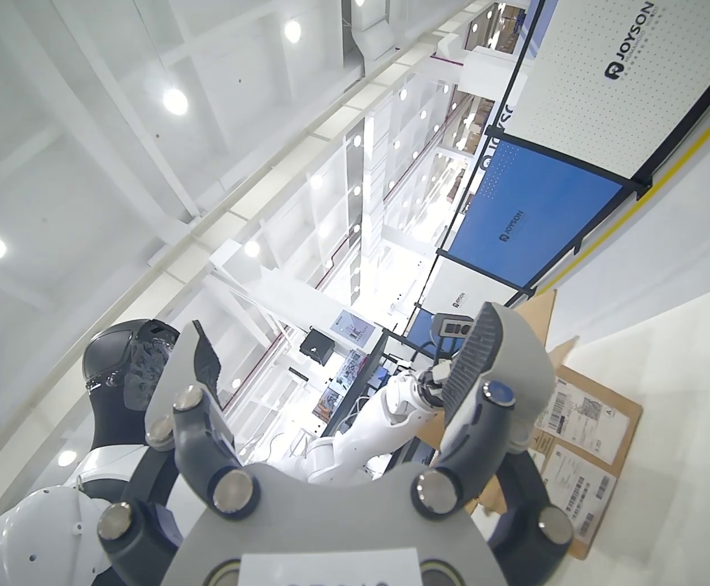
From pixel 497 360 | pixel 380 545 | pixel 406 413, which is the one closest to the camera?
pixel 380 545

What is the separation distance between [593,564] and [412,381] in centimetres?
32.9

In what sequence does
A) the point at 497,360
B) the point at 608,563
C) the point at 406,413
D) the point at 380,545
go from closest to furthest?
1. the point at 380,545
2. the point at 497,360
3. the point at 608,563
4. the point at 406,413

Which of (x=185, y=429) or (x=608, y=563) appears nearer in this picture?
(x=185, y=429)

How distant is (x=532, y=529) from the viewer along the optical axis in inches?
2.48

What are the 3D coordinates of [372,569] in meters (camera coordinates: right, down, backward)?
(0.003, 0.050, -0.047)

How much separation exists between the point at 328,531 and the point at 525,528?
0.050 m

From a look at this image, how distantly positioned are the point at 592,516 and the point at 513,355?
1.528ft

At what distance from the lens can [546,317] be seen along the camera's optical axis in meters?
0.436

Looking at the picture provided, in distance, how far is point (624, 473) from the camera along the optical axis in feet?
1.136

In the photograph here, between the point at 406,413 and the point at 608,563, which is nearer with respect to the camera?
the point at 608,563

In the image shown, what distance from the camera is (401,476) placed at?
6.1cm

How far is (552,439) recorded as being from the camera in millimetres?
376

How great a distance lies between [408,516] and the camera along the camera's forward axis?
5.5 cm

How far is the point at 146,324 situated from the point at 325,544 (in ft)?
2.032

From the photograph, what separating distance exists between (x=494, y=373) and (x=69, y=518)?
473 mm

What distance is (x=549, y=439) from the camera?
0.377m

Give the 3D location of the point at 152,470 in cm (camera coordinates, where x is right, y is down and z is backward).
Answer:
(-5.6, 4.9, -7.2)

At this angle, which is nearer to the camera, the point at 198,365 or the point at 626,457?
the point at 198,365

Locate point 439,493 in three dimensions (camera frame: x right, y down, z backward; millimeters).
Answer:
(17, 41, -56)

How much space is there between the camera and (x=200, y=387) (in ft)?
0.268

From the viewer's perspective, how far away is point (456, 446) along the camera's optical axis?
0.219ft
